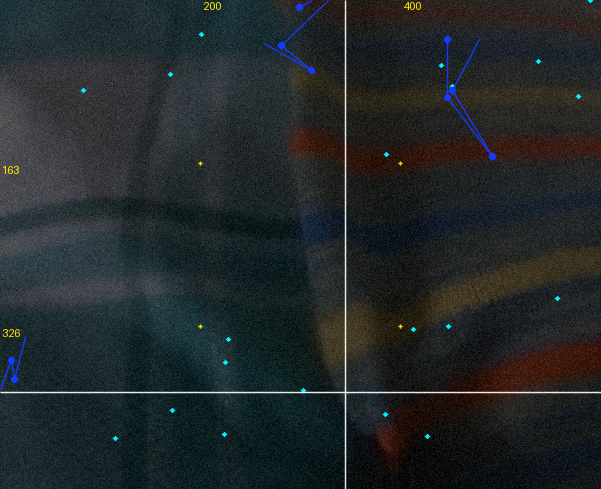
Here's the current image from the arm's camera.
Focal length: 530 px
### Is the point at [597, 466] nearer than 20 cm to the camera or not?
yes

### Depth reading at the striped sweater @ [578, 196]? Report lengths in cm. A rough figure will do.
about 15 cm

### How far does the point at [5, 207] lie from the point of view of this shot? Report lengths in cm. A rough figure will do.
about 14 cm

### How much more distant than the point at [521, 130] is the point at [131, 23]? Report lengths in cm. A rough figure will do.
about 3 cm

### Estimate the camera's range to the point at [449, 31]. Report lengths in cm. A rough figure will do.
about 20 cm

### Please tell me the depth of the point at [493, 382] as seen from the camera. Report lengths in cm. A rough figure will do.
about 11 cm

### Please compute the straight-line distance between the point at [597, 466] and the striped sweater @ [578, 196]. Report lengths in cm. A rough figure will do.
about 8 cm

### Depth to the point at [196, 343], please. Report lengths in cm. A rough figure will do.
about 12 cm

